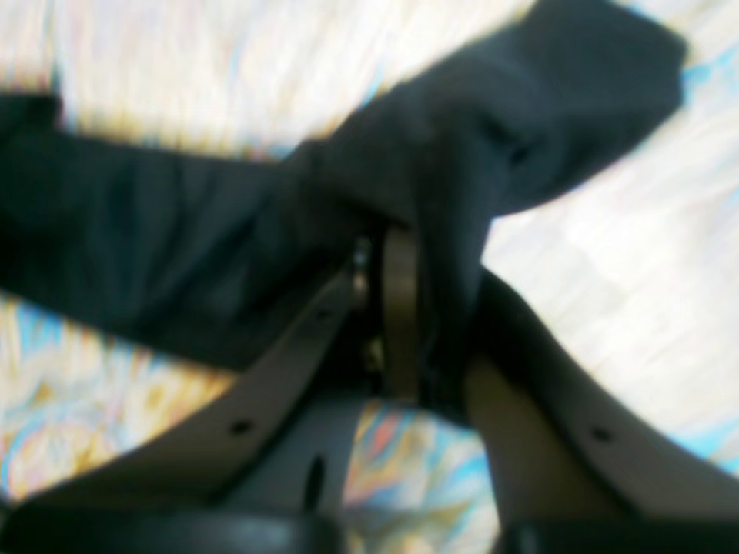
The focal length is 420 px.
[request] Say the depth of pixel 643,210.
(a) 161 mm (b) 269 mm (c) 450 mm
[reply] a
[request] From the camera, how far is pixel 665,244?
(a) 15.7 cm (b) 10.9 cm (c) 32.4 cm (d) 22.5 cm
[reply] a
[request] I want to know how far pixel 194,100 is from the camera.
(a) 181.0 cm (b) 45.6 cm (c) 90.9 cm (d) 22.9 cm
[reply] d
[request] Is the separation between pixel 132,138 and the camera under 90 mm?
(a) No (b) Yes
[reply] a
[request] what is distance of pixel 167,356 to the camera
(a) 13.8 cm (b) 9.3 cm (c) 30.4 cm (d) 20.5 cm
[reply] d
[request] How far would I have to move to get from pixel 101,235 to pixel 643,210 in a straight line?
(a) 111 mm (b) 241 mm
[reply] b
